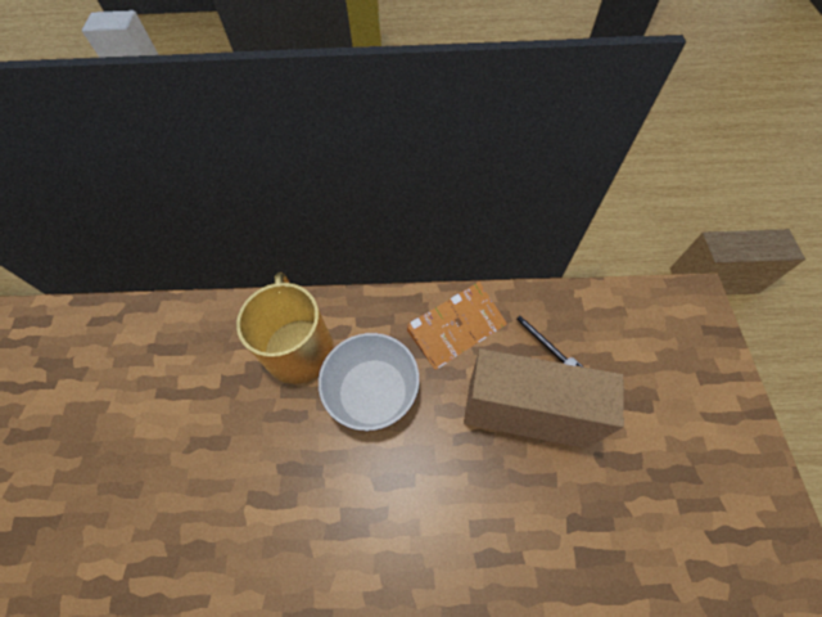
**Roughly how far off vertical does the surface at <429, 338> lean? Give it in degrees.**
72°

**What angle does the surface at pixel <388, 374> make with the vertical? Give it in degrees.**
89°

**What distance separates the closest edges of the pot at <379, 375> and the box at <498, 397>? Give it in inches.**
2.3 inches

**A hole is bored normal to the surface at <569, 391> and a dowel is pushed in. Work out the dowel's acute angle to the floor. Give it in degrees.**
90°

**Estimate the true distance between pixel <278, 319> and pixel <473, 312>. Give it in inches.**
10.0 inches

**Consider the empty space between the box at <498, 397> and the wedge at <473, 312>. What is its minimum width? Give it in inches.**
1.5 inches

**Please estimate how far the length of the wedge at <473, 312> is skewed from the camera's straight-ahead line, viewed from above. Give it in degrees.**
60°

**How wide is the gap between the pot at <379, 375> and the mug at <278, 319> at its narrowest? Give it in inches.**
0.5 inches

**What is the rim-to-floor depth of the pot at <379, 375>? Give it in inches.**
1.8 inches

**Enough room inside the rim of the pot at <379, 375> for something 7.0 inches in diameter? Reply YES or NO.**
NO

